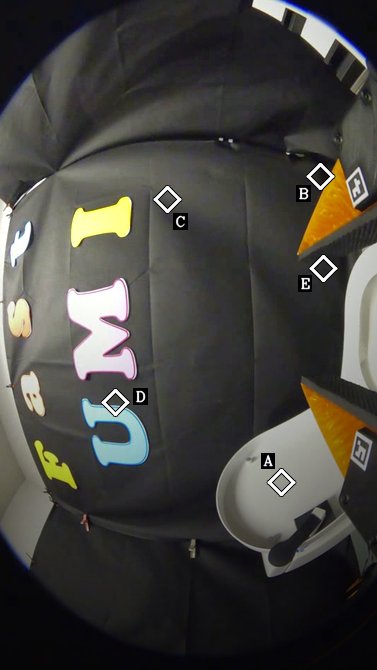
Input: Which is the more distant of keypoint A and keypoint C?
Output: keypoint C
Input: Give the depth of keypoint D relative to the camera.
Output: 83.4 centimeters
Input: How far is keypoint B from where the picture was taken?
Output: 68.8 centimeters
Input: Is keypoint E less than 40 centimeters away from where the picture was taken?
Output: no
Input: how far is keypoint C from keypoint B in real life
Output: 84.8 centimeters
